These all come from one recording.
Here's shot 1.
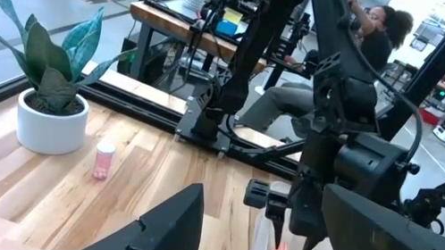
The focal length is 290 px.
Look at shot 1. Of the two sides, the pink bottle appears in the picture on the left.
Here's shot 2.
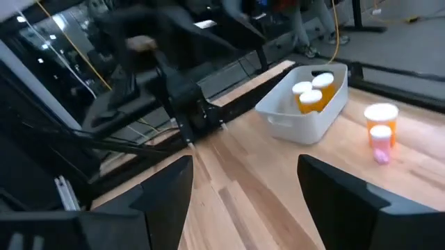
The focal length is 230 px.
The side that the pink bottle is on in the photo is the right.
